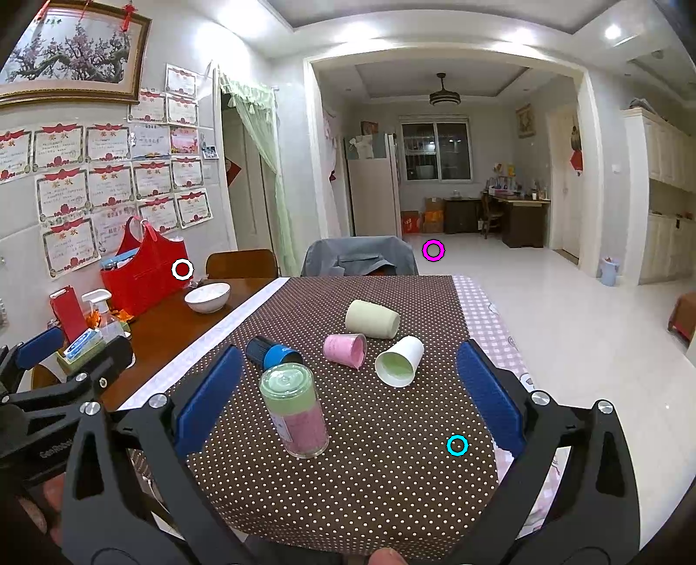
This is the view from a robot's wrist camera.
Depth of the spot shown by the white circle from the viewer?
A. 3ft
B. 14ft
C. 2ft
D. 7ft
A
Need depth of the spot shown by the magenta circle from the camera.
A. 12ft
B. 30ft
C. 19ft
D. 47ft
A
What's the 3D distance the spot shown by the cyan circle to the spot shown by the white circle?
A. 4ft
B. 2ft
A
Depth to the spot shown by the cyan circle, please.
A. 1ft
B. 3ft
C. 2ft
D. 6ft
A
